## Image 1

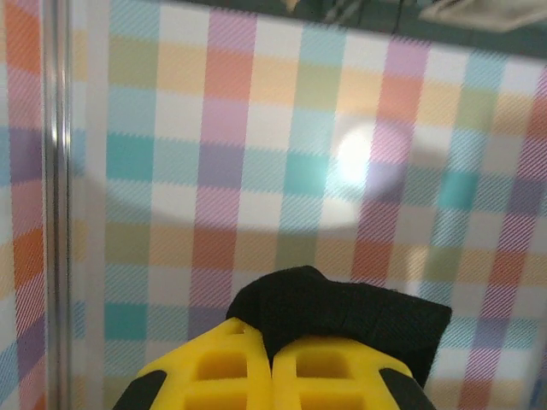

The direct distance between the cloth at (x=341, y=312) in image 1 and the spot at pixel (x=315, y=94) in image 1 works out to 641 mm.
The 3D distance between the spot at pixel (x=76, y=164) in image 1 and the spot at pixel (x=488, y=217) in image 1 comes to 888 mm.
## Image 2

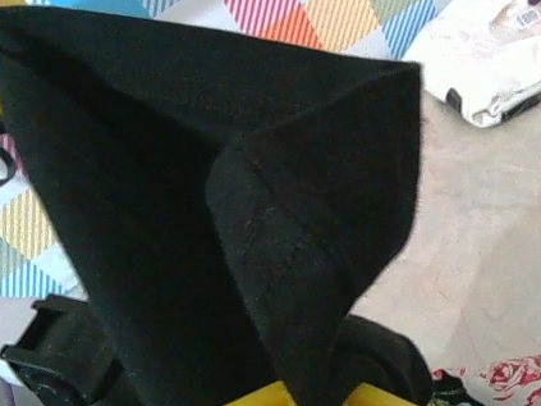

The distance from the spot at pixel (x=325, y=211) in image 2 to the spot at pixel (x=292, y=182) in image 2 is 7 mm.
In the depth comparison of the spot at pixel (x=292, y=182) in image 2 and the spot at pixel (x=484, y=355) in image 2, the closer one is the spot at pixel (x=292, y=182) in image 2.
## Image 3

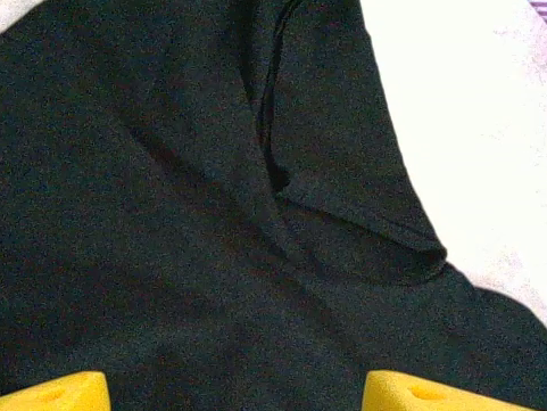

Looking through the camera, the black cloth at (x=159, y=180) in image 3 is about 176 mm away.
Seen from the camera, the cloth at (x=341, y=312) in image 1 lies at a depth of 73 mm.
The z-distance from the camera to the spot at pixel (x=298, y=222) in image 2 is 72 mm.
